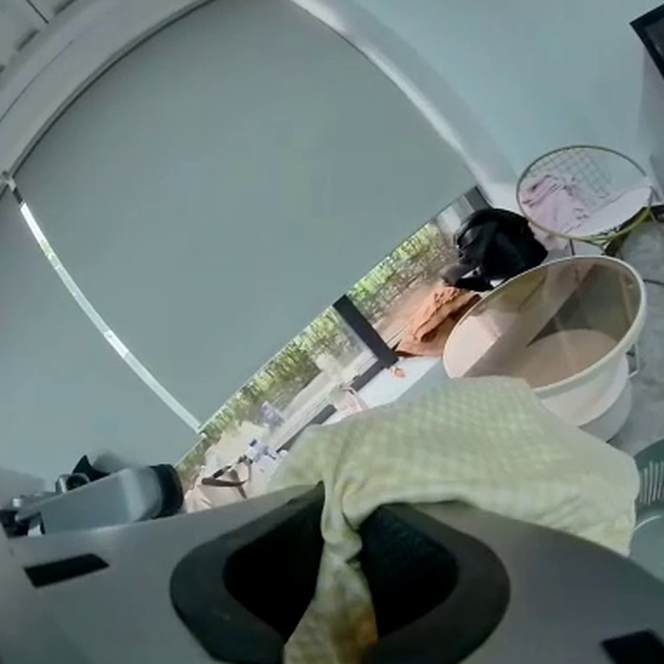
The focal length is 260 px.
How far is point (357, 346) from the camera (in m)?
1.435
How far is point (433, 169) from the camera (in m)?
1.041
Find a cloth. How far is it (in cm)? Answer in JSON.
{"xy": [428, 329], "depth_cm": 105.2}
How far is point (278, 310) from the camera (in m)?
1.044
